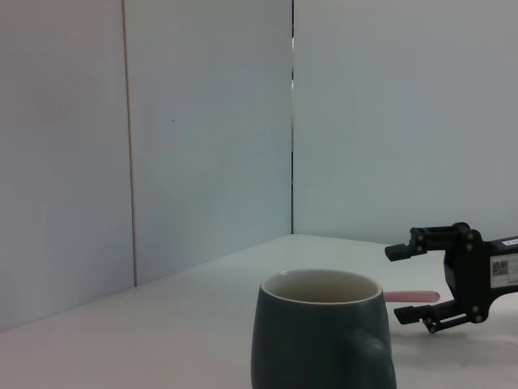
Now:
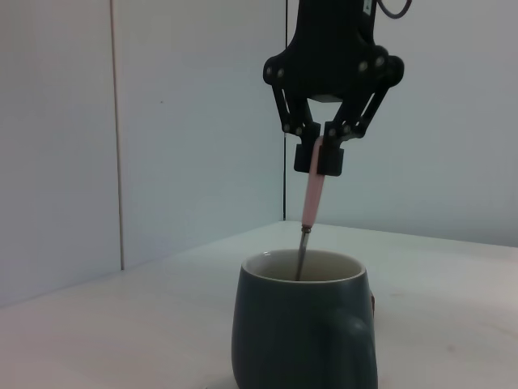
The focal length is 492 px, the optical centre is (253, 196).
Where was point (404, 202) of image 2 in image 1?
[412, 216]
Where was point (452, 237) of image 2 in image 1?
hidden
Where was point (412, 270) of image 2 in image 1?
[423, 285]
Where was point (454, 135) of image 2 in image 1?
[461, 150]
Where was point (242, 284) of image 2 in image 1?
[261, 305]
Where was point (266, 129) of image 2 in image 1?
[275, 145]
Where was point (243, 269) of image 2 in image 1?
[262, 290]
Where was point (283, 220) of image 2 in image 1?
[291, 233]
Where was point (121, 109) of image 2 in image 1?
[135, 129]
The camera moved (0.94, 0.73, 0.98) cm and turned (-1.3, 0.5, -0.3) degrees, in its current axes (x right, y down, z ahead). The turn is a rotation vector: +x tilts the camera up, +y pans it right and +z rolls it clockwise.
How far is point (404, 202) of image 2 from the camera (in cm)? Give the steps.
In image 1: (412, 216)
Lens distortion: small
Without the rotation = (412, 216) rotated by (1.3, -0.5, 0.3) degrees = (407, 206)
Shift in y = 206 - 202 = 4 px, too small to triangulate
Depth ≈ 85.9 cm
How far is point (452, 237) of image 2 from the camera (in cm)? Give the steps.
In image 1: hidden, so can't triangulate
Depth ≈ 83.0 cm
